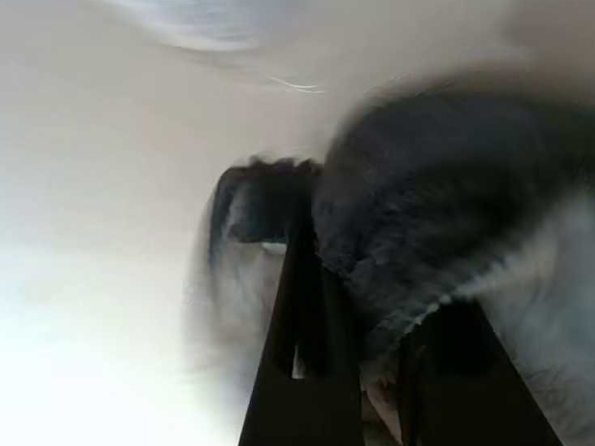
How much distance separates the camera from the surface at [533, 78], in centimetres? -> 18.0 cm.
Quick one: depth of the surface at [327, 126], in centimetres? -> 21.9 cm.
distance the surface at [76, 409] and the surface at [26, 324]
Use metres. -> 0.052 m.
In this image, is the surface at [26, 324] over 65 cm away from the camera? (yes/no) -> No.
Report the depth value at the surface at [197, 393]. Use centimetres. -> 23.6 cm.
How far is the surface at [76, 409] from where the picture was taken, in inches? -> 10.2 in.
